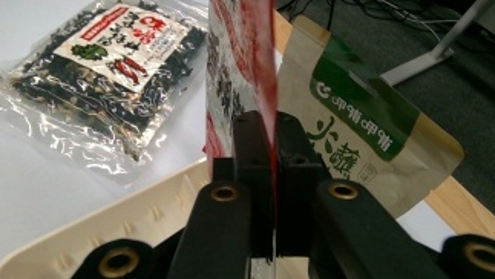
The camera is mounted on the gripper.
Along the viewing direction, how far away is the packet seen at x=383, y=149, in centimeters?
19.9 centimeters
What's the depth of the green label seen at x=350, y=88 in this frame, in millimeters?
206 millimeters
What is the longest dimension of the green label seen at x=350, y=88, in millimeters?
70 millimeters
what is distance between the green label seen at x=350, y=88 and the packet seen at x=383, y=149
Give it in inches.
1.7 inches
